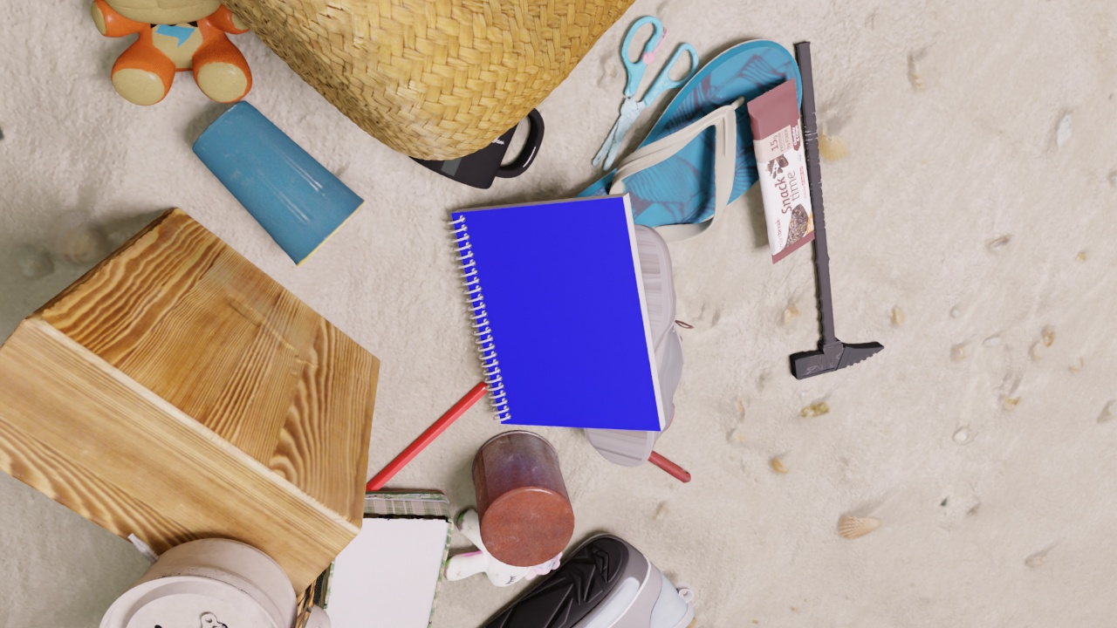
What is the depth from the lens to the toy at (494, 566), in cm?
82.9
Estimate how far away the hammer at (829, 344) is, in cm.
76.4
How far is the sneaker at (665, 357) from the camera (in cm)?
73.9
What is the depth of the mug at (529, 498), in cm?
77.5
